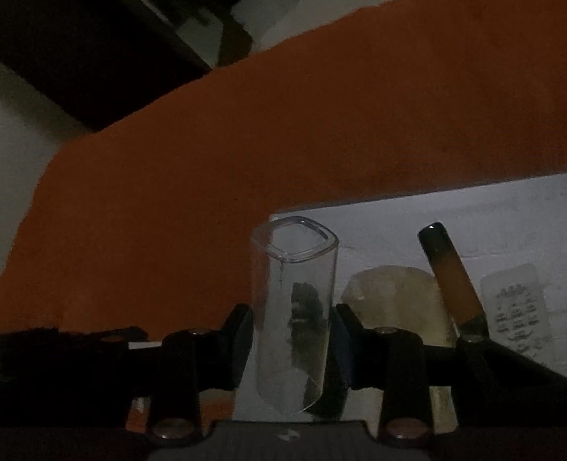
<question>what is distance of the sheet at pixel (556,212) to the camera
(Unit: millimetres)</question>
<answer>Roughly 297 mm.</answer>
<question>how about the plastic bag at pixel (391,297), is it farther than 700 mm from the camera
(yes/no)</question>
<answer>No.</answer>
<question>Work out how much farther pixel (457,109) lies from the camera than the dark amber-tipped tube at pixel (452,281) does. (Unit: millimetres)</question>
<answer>Roughly 130 mm.</answer>
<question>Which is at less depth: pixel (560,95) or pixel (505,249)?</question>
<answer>Pixel (505,249).</answer>
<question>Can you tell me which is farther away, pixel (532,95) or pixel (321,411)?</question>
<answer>Pixel (532,95).</answer>
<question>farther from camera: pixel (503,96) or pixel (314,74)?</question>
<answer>Pixel (314,74).</answer>
